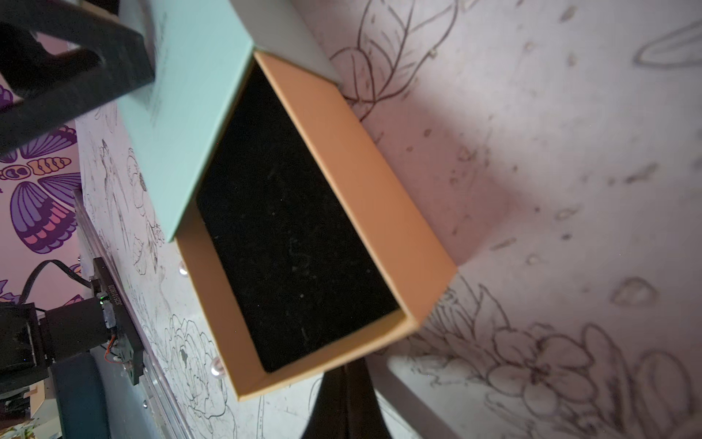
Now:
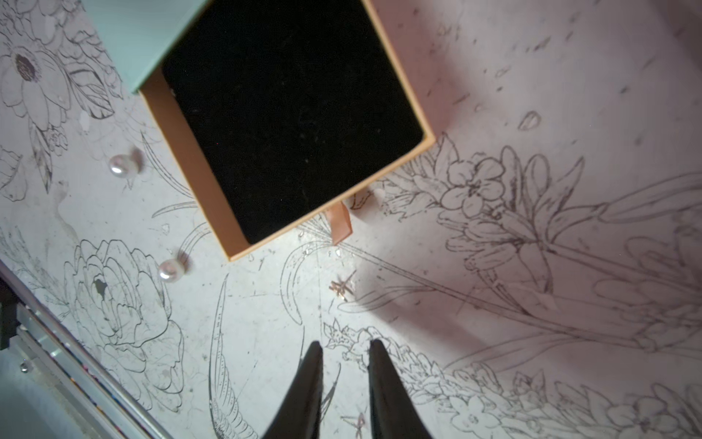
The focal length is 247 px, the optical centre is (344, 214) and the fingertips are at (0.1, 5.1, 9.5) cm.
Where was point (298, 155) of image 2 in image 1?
[294, 288]
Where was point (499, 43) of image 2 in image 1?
[557, 172]
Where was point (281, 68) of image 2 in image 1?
[271, 200]
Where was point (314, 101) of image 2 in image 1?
[301, 232]
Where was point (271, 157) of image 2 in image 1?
[273, 286]
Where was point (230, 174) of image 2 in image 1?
[246, 300]
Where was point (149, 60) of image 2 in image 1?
[179, 207]
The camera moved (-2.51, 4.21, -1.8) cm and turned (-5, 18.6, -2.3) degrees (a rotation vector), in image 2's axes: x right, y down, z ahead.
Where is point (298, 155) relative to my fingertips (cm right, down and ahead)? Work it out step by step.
Match in image 1: (294, 288)
Lens distortion: small
With the camera's turn undone = (294, 288) rotated by (5, -18.6, 2.3) degrees = (201, 269)
Parallax in y = 269 - 155 = 114 px
Pixels from centre = 269 - 214 = 55 px
Depth = (focal length · move down - pixels from centre · move ahead) / parallax = (247 · 4.21 - 55 · (-1.8)) / 114 = (1039.87 - (-99)) / 114 = 1138.87 / 114 = 10.0 cm
Right of the camera ≈ -1.9 cm
Down from the camera ≈ -2.2 cm
Offset = (right, down, depth) - fingertips = (-1.9, -2.2, 10.0) - (0.1, 5.1, 9.5) = (-2.0, -7.3, 0.5) cm
Between the fingers? no
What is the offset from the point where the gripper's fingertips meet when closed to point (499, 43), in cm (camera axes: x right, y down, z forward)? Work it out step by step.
Match in image 1: (557, 172)
Lens distortion: small
With the camera's turn undone = (557, 172) rotated by (5, -18.6, 2.3) degrees = (448, 165)
Parallax in y = 165 - 43 = 122 px
Pixels from centre = 165 - 214 = -49 px
Depth = (focal length · move down - pixels from centre · move ahead) / parallax = (247 · 4.21 - (-49) · (-1.8)) / 122 = (1039.87 - 88.2) / 122 = 951.67 / 122 = 7.8 cm
Right of the camera ≈ 4.9 cm
Down from the camera ≈ -5.0 cm
Offset = (right, down, depth) - fingertips = (4.9, -5.0, 7.8) - (0.1, 5.1, 9.5) = (4.8, -10.1, -1.7) cm
Between the fingers? no
